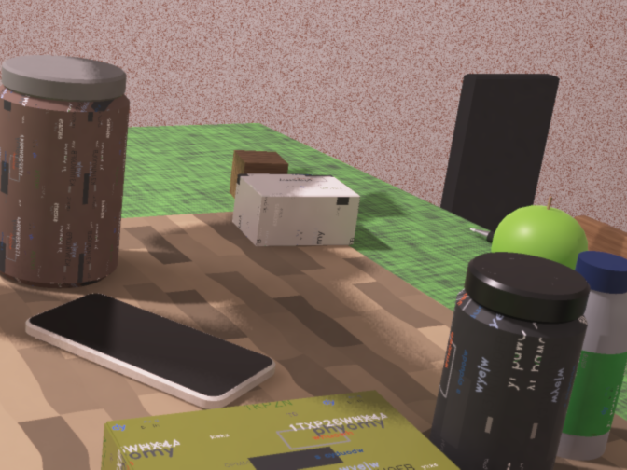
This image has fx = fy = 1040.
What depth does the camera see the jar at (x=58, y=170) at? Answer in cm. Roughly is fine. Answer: 67 cm
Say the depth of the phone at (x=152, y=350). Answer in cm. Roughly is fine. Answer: 62 cm
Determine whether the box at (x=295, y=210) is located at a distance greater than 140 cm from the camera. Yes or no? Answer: no
